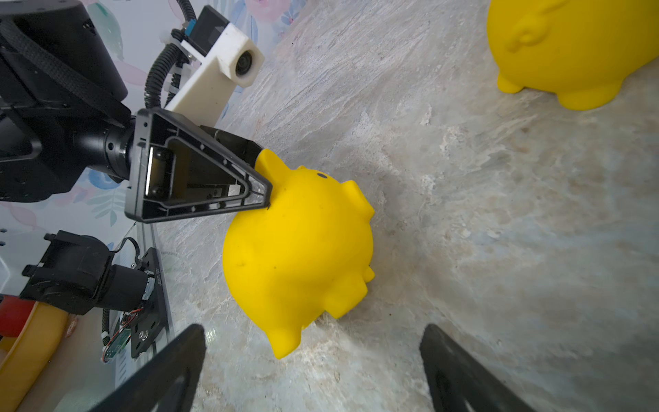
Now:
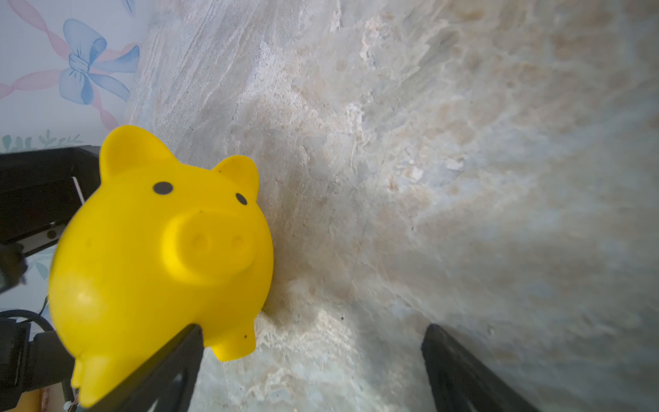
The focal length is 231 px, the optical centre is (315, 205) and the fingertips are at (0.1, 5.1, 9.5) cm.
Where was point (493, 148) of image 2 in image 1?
[521, 231]
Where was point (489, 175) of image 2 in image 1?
[515, 247]
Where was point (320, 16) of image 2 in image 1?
[414, 112]
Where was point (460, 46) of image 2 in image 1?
[511, 165]
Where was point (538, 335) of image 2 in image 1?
[529, 350]
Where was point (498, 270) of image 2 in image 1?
[510, 306]
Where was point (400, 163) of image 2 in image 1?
[455, 223]
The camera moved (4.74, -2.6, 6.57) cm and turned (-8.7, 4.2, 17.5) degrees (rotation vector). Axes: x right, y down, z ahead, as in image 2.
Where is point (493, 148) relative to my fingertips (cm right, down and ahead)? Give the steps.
In image 1: (521, 231)
Lens distortion: small, but non-square pixels can throw off triangulation
Depth ≈ 9.9 cm
Right of the camera ≈ 7.7 cm
Down from the camera ≈ -2.3 cm
Offset = (right, down, depth) - fingertips = (7.7, -2.3, 9.9) - (0.1, 5.1, 9.5) = (7.6, -7.4, 0.4) cm
Between the fingers? no
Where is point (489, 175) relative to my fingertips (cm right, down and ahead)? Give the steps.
In image 1: (515, 247)
Lens distortion: small, but non-square pixels can throw off triangulation
Depth ≈ 9.8 cm
Right of the camera = (x - centre x) * depth / focal length = (489 - 315) * 9.8 / 231 = 7.4 cm
Down from the camera = (y - centre y) * depth / focal length = (175 - 205) * 9.8 / 231 = -1.3 cm
Offset = (right, down, depth) - fingertips = (7.4, -1.3, 9.8) - (0.1, 5.1, 9.5) = (7.3, -6.4, 0.3) cm
Between the fingers? no
